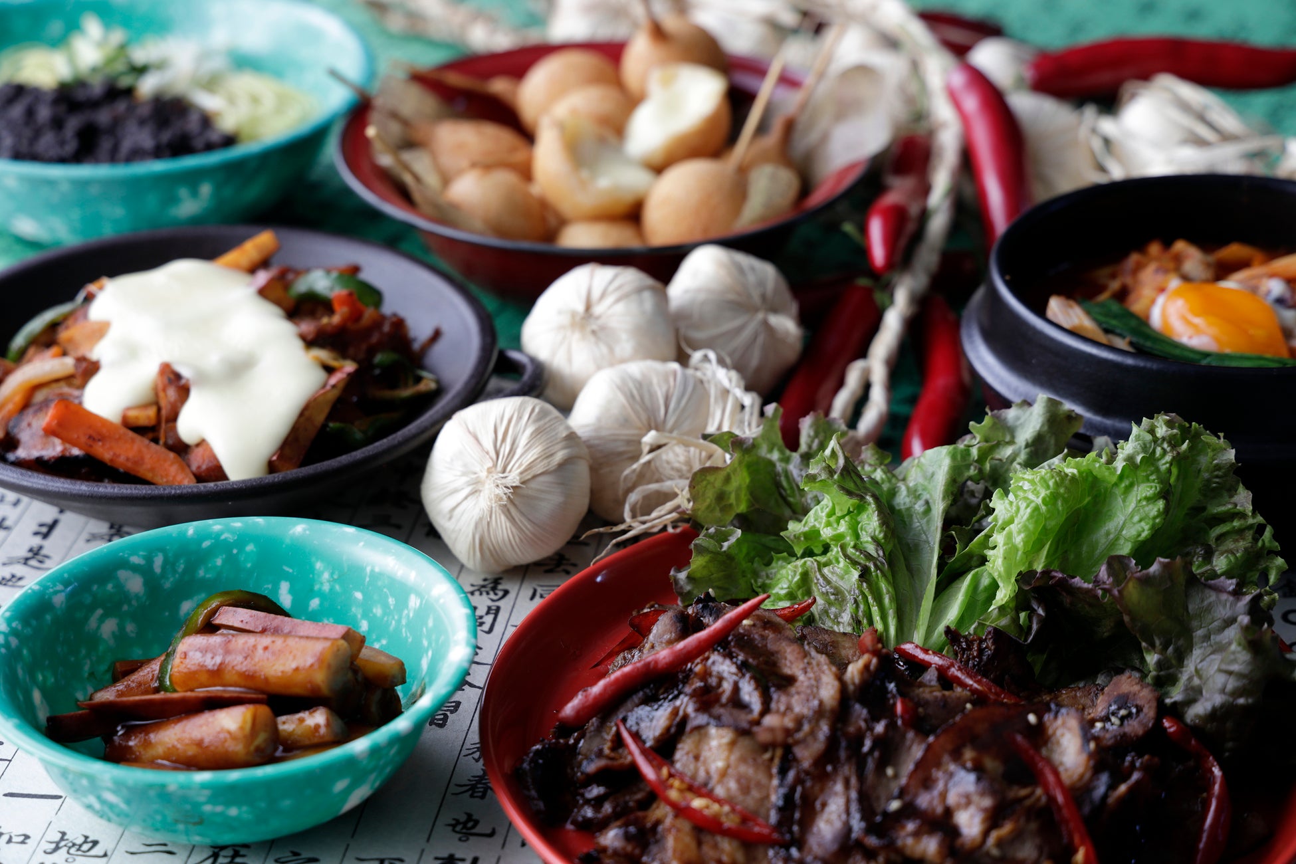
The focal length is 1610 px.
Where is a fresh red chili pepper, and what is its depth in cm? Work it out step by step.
Location: (652, 667)
Edges: (559, 722), (769, 597)
Apparent span = sqrt((769 - 559)^2 + (722 - 597)^2) = 244 px
True span ≈ 6.7 cm
Depth = focal length * true span / apparent span = 1610 * 6.7 / 244 = 44.2 cm
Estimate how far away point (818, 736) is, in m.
0.415
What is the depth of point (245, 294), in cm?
58.1
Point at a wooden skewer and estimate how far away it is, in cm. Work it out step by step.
Location: (757, 111)
Edges: (732, 167), (781, 50)
Apparent span = sqrt((781 - 732)^2 + (167 - 50)^2) = 127 px
True span ≈ 5.4 cm
Depth = focal length * true span / apparent span = 1610 * 5.4 / 127 = 68.5 cm
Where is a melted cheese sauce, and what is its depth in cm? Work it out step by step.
Location: (207, 354)
Edges: (99, 294), (296, 416)
Apparent span = sqrt((296 - 99)^2 + (416 - 294)^2) = 232 px
True span ≈ 7.9 cm
Depth = focal length * true span / apparent span = 1610 * 7.9 / 232 = 54.8 cm
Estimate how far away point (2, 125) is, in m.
0.703
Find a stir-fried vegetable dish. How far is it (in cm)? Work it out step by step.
Location: (240, 692)
Edges: (46, 723), (403, 666)
Apparent span = sqrt((403 - 46)^2 + (723 - 666)^2) = 362 px
True span ≈ 9.9 cm
Depth = focal length * true span / apparent span = 1610 * 9.9 / 362 = 44.0 cm
